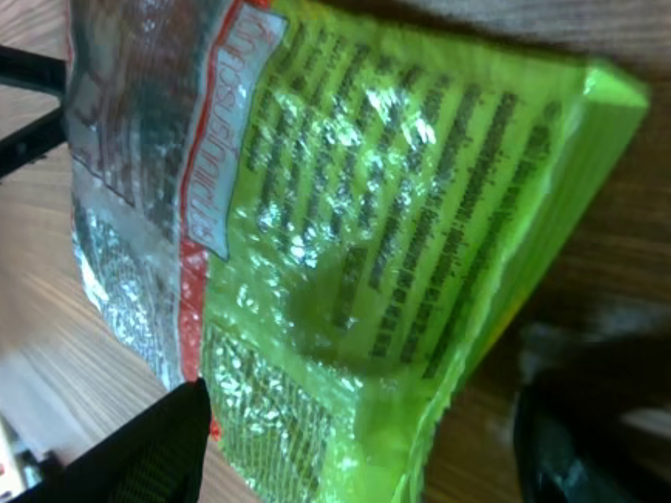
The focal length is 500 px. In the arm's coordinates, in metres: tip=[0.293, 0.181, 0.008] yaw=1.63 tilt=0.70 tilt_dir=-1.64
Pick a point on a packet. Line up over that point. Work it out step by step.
Packet: at (344, 164)
Spot straight below the gripper: (360, 407)
Error right in the picture ≈ -0.005 m
Error up in the picture ≈ 0.045 m
Picture right, in the arm's axes = (cos(yaw), sin(yaw)) = (cos(1.63), sin(1.63)) = (-0.059, 0.998)
Picture up, in the arm's axes = (-sin(yaw), cos(yaw)) = (-0.998, -0.059)
Move = error right · picture right + error up · picture up = -0.005 · (-0.059, 0.998) + 0.045 · (-0.998, -0.059) = (-0.045, -0.008) m
New position = tip + move = (0.293, 0.181) + (-0.045, -0.008) = (0.248, 0.173) m
Length of the move = √((-0.045)² + (-0.008)²) = 0.046 m
Lined up to begin with (within 0.02 m)? 0.046 ≥ 0.02, so no
